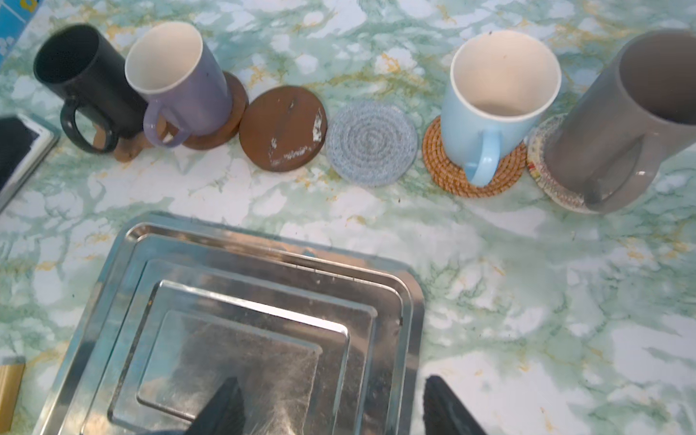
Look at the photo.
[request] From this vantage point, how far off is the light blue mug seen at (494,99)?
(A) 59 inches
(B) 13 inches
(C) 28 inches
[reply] (B) 13 inches
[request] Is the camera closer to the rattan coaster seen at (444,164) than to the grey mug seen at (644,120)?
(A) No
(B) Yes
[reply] (A) No
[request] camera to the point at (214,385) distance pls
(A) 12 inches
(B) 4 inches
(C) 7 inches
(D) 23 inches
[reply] (A) 12 inches
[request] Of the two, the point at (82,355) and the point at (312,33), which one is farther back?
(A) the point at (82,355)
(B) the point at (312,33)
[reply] (B) the point at (312,33)
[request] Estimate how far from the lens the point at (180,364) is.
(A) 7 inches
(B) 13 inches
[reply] (B) 13 inches
